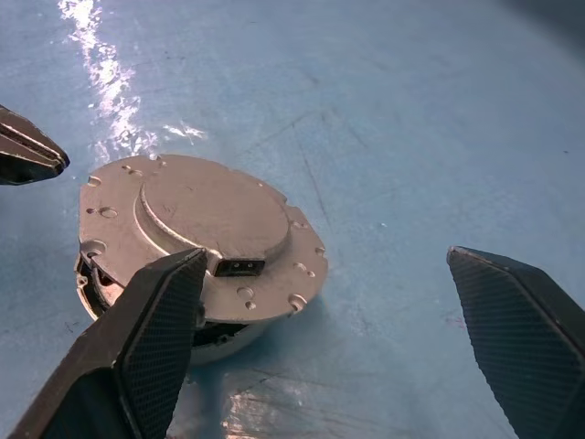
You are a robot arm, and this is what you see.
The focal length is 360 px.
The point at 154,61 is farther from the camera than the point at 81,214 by 6.7 inches.
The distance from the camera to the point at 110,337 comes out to 2.5 inches.
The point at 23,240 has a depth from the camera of 7.6 inches.
